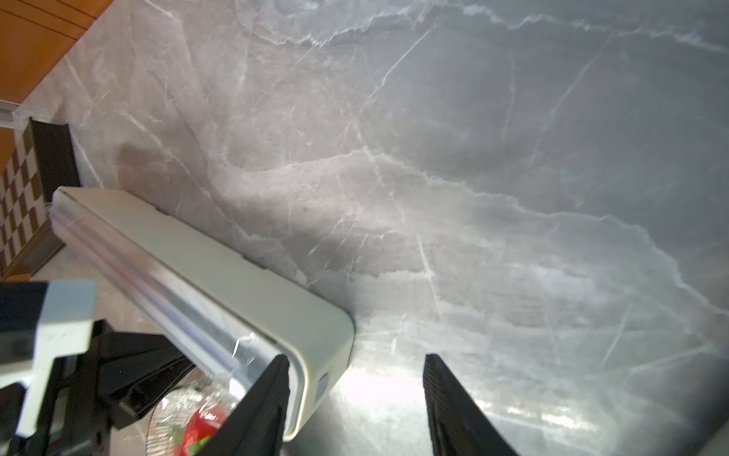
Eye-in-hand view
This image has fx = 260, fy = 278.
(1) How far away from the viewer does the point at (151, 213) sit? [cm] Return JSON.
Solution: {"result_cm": 27.0}
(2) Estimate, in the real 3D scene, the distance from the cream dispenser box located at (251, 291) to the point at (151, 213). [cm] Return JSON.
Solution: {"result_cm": 18.4}
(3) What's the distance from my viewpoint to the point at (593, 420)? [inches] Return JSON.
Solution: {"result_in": 5.3}
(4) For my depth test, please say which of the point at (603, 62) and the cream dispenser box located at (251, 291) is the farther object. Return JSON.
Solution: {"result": "cream dispenser box located at (251, 291)"}
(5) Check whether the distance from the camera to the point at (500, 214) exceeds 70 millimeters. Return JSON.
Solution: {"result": true}
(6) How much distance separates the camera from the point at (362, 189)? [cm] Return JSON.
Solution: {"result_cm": 18.1}
